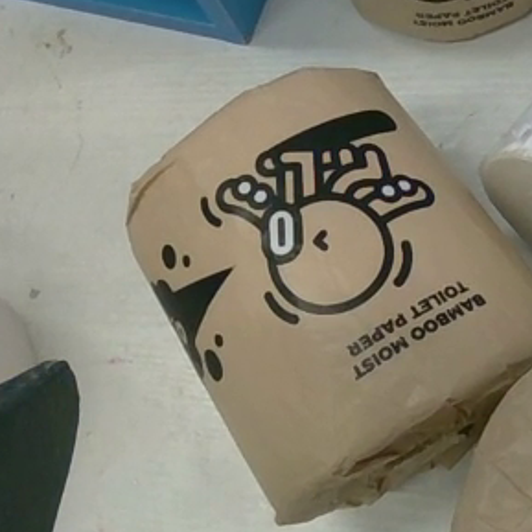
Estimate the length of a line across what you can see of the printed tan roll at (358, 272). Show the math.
Actual span ≈ 9.8 cm
Edges: (192, 363), (480, 206)
Apparent span = √((480 - 192)² + (363 - 206)²) = 328 px
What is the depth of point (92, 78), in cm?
38.3
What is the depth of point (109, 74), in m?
0.381
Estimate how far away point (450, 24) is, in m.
0.320
